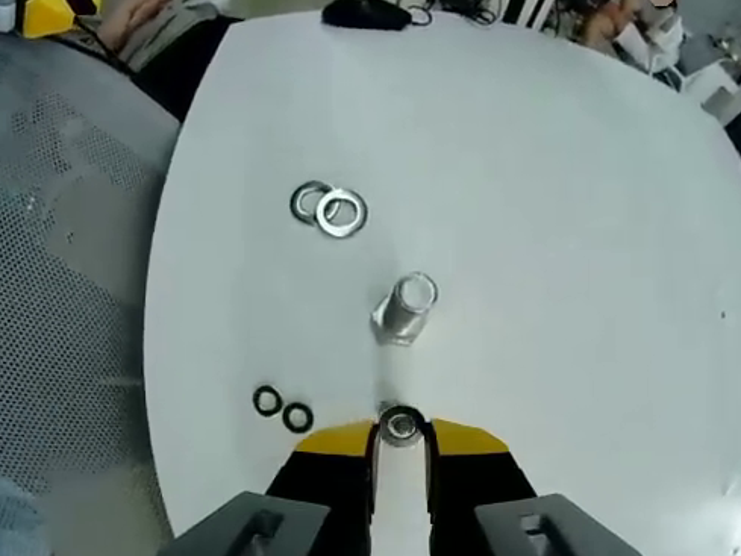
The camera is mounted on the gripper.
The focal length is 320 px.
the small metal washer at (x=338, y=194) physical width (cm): 3.7
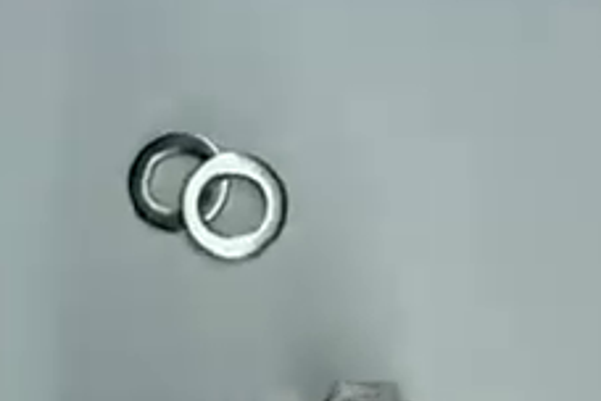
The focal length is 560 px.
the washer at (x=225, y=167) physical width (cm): 3.7
